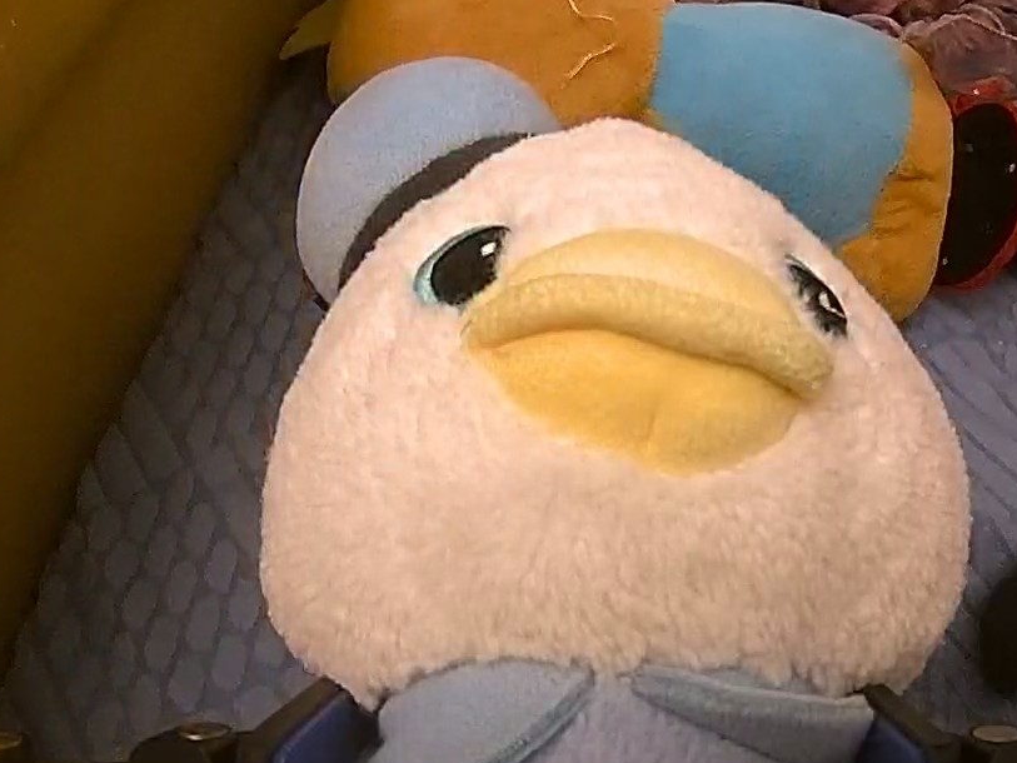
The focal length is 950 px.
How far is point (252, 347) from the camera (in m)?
0.262
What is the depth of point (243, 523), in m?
0.241
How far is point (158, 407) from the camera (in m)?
0.249
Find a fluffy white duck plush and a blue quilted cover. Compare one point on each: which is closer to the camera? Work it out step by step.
Fluffy white duck plush: pixel (613, 495), depth ≈ 11.5 cm
Blue quilted cover: pixel (148, 631), depth ≈ 22.4 cm
Depths: 11.5 < 22.4
Answer: fluffy white duck plush
